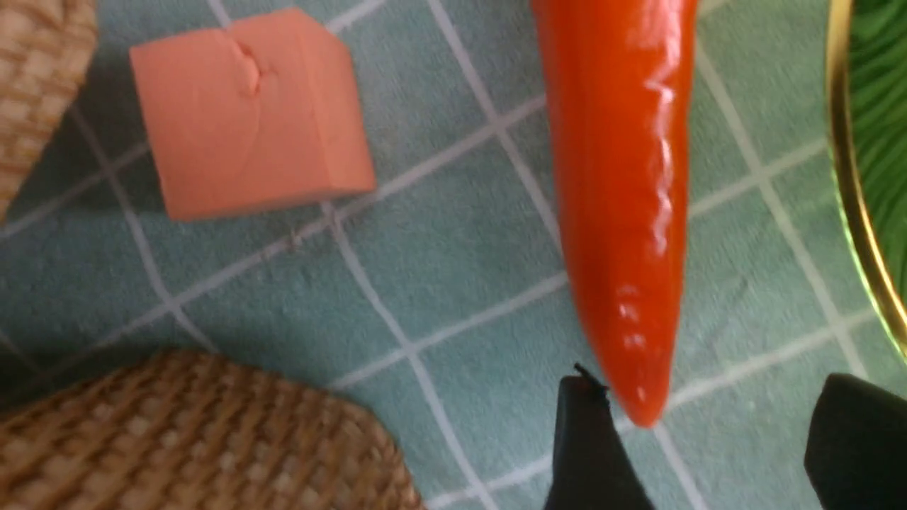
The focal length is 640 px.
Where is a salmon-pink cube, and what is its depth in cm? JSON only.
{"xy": [249, 112], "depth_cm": 13.5}
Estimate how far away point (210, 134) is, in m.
0.137
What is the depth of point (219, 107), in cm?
13.6
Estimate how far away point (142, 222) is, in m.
0.183
